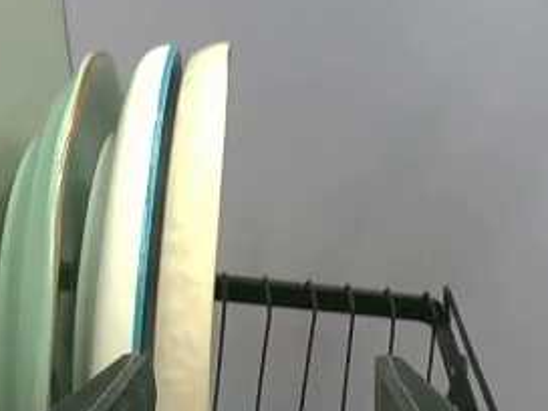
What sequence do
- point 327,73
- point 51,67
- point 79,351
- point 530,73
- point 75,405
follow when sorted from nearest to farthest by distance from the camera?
point 75,405
point 79,351
point 51,67
point 530,73
point 327,73

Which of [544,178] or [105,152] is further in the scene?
[544,178]

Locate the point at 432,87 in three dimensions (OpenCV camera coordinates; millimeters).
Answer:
(103, -76, 520)

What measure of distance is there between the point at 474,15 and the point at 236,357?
32.1 centimetres

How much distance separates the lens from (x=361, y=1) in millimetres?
511

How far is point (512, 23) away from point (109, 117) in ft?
1.02

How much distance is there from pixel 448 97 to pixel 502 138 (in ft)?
0.15

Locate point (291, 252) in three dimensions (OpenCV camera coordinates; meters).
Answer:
(0.013, 0.037, 0.602)

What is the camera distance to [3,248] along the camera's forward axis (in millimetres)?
251

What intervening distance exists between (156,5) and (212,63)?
30.0cm

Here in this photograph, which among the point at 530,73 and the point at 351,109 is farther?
the point at 351,109

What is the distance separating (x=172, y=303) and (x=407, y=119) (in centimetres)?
34.7

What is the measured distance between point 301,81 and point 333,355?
216 millimetres

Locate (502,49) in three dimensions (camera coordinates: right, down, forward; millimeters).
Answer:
(143, -97, 497)

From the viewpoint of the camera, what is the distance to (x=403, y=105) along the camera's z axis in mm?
531

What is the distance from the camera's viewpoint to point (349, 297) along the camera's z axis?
0.43 metres

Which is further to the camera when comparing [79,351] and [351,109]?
[351,109]

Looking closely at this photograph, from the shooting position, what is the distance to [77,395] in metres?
0.12

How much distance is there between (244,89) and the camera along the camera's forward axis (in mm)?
563

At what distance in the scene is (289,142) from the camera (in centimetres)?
56.8

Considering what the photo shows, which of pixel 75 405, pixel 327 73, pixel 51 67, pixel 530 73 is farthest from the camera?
pixel 327 73

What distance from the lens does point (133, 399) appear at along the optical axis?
130 millimetres

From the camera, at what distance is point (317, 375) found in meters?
0.63
